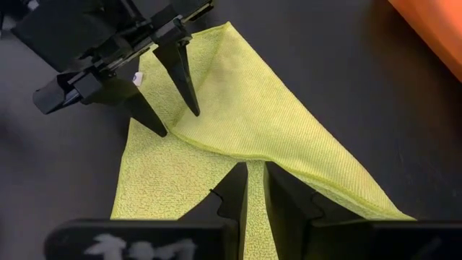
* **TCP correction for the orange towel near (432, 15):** Right by 18 cm / up by 8 cm
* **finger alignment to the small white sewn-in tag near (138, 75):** Left by 13 cm / up by 2 cm
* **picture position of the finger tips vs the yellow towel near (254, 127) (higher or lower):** Lower
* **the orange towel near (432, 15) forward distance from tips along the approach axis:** 15 cm
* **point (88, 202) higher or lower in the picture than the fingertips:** Lower
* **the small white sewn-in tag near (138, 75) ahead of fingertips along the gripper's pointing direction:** 21 cm
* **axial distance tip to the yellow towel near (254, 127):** 13 cm
